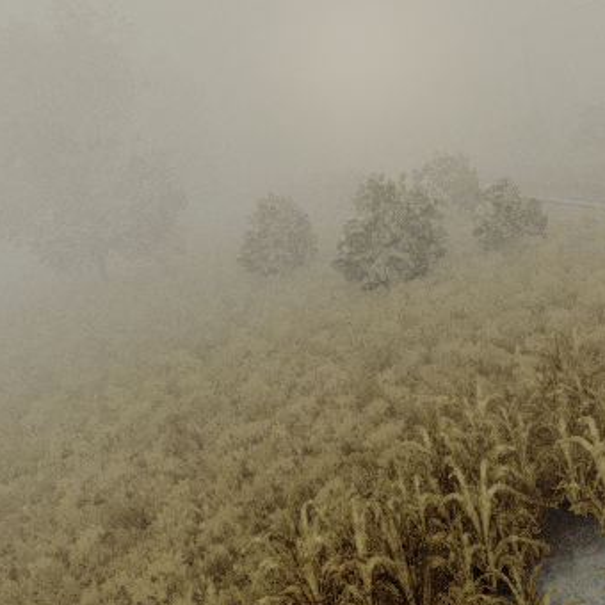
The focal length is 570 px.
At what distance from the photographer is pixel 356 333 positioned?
15255 mm

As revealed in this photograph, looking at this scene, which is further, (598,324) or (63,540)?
(598,324)

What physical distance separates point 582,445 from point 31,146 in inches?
1339

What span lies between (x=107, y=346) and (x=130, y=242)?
16.4 m

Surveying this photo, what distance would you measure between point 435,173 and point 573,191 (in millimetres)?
6777

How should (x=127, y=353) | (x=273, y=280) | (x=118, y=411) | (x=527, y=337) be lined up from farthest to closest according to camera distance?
(x=273, y=280)
(x=127, y=353)
(x=118, y=411)
(x=527, y=337)

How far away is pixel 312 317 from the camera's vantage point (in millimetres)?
16858

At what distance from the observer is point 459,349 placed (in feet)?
38.8

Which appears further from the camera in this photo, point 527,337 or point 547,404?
point 527,337

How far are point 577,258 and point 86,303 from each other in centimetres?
2776

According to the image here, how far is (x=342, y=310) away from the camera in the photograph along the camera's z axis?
17742 mm

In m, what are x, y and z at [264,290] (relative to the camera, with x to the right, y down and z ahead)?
(-1.42, -0.55, 23.23)

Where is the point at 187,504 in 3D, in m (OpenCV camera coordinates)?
(-1.74, 3.14, 9.58)

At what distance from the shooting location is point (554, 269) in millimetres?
15573

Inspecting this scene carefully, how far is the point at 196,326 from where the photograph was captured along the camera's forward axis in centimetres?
2135

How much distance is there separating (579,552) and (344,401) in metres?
5.55

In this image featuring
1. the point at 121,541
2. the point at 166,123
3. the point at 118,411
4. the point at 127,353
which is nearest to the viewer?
the point at 121,541

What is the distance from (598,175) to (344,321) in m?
19.6

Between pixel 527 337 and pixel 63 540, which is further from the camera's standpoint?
pixel 527 337

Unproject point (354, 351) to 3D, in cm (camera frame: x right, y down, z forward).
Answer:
(136, 117, 1421)

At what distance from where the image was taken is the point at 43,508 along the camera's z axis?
1052 cm
